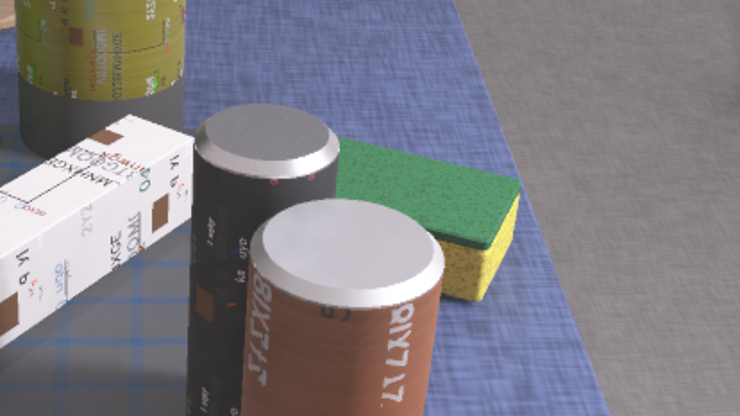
Given the spot at pixel x=122, y=93 and the box located at x=20, y=250, the farther one from the lens is the spot at pixel x=122, y=93.
The actual distance between the spot at pixel x=193, y=61 and the box located at x=20, y=250 is close to 12.0 inches.
Relative to the camera, the spot at pixel x=193, y=61 sits at a depth of 35.2 inches.
The Euclidean distance from the spot at pixel x=227, y=375 to the spot at pixel x=167, y=56 measures 9.9 inches.
The camera depth at the spot at pixel x=167, y=56 is 29.7 inches.
